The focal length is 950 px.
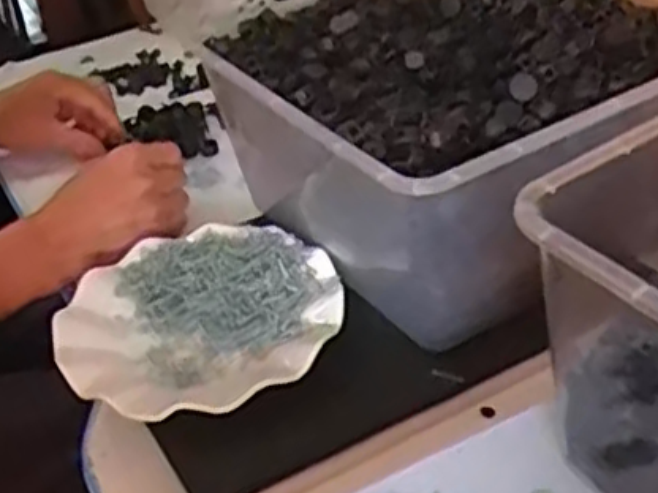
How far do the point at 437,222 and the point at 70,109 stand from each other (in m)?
0.467

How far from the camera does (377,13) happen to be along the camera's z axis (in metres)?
0.726

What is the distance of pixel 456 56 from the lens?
67.0 cm

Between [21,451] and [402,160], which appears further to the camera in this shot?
[21,451]

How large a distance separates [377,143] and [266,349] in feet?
0.519

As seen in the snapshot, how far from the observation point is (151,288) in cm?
65.1

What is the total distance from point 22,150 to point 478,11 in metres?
0.460

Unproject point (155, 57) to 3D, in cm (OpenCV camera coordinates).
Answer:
(-19.7, -21.6, 109.3)

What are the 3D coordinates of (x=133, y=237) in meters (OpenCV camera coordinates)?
(-0.146, -0.007, 0.717)

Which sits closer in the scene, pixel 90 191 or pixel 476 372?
pixel 476 372

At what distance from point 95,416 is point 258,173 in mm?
260

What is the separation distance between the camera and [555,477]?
17.17 inches

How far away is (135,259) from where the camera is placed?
0.681 metres

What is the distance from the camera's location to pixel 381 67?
0.694 metres

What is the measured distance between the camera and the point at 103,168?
71.3 cm

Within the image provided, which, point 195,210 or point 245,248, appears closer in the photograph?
point 245,248

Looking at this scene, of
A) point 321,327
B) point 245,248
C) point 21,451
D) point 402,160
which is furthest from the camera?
point 21,451

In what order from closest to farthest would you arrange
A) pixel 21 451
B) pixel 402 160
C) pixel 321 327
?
pixel 402 160 < pixel 321 327 < pixel 21 451

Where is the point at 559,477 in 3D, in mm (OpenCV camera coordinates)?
(106, 106, 436)

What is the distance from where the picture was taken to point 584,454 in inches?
17.37

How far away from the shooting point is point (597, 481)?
43.2cm

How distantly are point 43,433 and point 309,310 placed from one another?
0.968 ft

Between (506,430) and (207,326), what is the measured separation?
24.1 cm
